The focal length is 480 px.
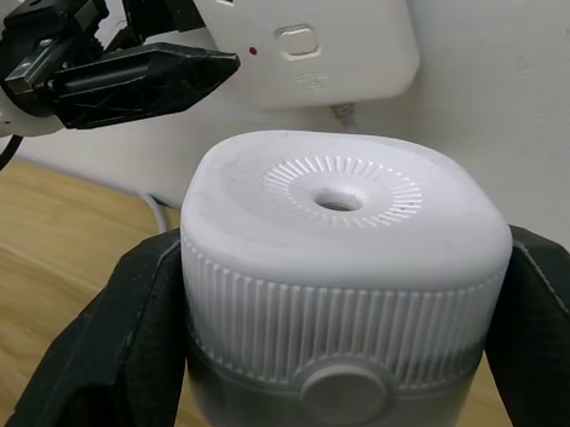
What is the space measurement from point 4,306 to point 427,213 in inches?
16.96

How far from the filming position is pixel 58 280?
418 mm

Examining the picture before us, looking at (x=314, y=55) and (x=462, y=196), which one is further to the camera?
(x=314, y=55)

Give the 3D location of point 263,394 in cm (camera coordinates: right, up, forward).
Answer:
(-0.3, -2.8, 7.3)

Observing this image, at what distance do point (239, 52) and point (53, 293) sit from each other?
299 millimetres

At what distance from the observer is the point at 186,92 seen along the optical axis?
179 millimetres

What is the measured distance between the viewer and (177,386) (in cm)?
7.9

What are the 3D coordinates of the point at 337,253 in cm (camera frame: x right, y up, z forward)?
(0.7, -0.5, 6.5)

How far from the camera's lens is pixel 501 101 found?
0.21 metres

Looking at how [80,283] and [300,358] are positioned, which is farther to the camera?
[80,283]

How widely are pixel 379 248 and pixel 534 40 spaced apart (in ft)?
0.56

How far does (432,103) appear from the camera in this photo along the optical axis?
22.6cm

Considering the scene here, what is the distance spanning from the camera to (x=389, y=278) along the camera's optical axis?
0.06 metres

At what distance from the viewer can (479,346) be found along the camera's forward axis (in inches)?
3.09

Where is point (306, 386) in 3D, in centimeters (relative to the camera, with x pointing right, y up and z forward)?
(0.3, -2.5, 7.0)

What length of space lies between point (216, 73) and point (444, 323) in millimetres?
139

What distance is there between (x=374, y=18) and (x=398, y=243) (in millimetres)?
141

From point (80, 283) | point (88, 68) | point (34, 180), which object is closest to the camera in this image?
point (88, 68)

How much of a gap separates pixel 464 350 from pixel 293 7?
156mm

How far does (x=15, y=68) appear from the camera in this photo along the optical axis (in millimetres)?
196

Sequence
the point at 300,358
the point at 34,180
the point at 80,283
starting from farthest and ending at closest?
the point at 34,180, the point at 80,283, the point at 300,358

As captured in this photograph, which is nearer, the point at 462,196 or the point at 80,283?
the point at 462,196

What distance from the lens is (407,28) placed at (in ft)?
0.61
